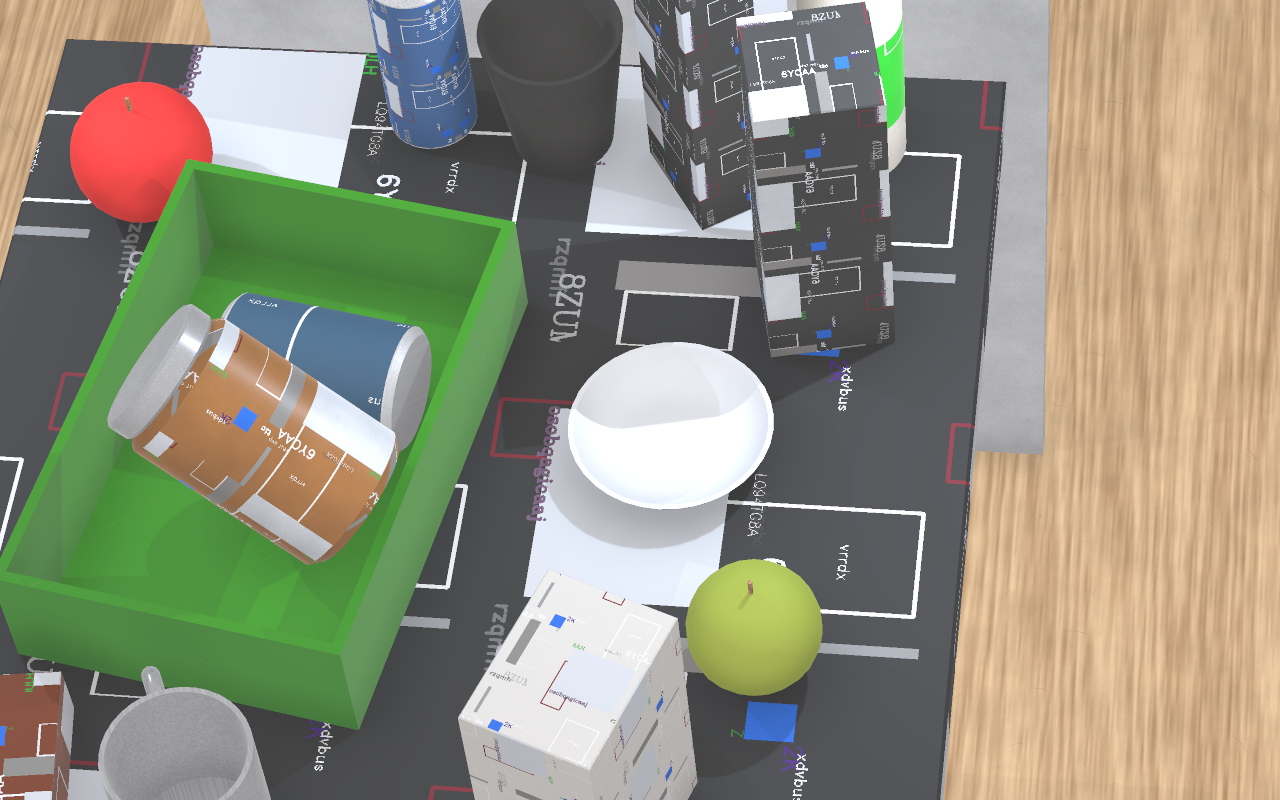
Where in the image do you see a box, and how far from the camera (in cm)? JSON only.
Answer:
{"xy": [582, 703], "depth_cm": 196.4}

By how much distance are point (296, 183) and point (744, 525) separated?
1.078 feet

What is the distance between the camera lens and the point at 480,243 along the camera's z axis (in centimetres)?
227.5

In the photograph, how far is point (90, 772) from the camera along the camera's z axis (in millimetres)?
2151

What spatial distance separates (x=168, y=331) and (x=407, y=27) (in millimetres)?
285

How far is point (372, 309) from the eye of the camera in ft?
7.616

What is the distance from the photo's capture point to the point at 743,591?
2.108m

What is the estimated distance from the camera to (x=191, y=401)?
2073mm

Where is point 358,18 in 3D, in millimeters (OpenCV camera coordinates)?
(-200, -272, 2839)

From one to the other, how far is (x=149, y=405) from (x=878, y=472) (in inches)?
16.53

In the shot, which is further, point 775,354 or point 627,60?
point 627,60

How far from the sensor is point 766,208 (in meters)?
2.174

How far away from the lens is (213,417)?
2.077 m

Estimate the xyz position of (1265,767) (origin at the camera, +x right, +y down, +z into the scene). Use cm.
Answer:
(46.8, 27.5, 298.1)

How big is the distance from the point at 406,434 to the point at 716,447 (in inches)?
6.87

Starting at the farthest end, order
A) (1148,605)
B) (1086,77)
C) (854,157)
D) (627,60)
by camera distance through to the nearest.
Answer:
1. (1086,77)
2. (1148,605)
3. (627,60)
4. (854,157)

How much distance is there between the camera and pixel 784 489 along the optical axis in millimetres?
2228

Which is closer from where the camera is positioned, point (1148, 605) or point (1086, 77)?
point (1148, 605)
